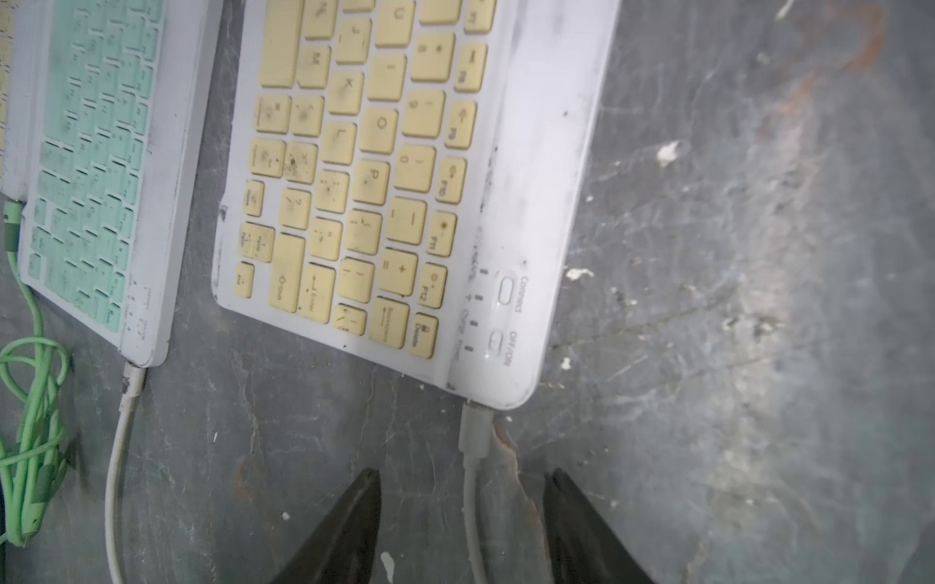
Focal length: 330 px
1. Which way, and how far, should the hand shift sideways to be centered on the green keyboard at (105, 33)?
Left: 186 millimetres.
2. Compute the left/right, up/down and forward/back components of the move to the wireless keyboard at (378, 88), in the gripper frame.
Left: 31 millimetres, up: 97 millimetres, forward: 72 millimetres.
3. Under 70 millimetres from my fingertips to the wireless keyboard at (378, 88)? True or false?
False.
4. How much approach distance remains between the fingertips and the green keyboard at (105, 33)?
About 146 millimetres.
